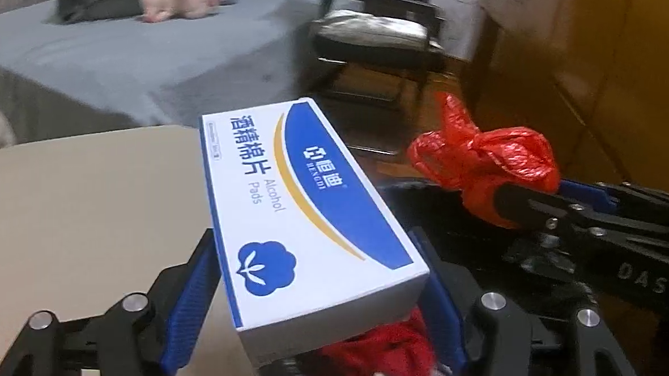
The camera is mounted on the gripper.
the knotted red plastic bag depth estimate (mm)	175
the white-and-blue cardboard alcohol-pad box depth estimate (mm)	91
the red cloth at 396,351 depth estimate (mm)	311
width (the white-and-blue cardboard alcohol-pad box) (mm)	53
